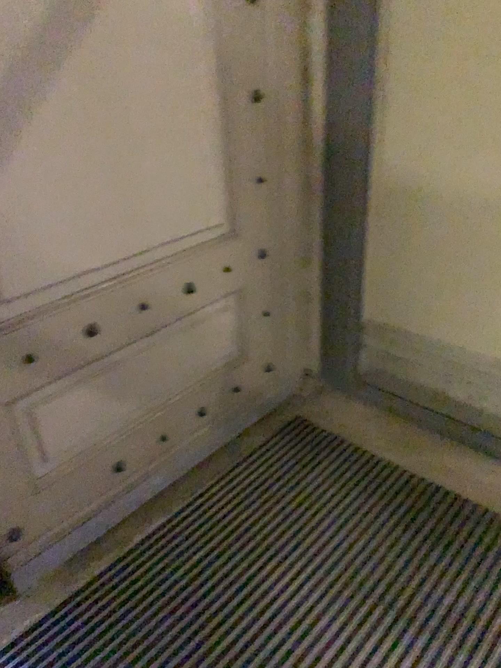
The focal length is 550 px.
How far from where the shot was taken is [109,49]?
4.48ft

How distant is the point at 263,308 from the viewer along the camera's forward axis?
6.91 ft

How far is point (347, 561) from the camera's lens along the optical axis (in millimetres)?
1667

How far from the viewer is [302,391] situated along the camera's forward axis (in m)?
2.40

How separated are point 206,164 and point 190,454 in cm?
102

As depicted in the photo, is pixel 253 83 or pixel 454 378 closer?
pixel 253 83

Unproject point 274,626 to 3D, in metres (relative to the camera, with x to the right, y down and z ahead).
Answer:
(0.07, 0.81, 1.49)

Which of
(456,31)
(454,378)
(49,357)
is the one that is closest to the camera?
(49,357)

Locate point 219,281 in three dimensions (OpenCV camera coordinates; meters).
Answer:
(-0.10, -0.16, 1.91)

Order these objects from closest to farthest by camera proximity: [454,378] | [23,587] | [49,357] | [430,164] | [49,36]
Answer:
[49,36] < [49,357] < [23,587] < [430,164] < [454,378]

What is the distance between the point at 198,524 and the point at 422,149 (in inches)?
61.2

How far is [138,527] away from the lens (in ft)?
5.97

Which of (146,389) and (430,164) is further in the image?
(430,164)

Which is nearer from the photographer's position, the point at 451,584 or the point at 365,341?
the point at 451,584

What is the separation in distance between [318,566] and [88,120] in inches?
55.3

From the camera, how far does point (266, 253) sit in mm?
2014

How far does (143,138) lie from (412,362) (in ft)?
4.88

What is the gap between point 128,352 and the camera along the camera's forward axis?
1708mm

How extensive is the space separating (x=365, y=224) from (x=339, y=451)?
942mm

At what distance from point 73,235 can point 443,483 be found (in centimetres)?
146

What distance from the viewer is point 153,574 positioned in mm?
1669

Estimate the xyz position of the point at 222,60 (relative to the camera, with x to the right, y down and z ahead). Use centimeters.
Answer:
(-8, -79, 164)

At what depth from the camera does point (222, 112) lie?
170 centimetres
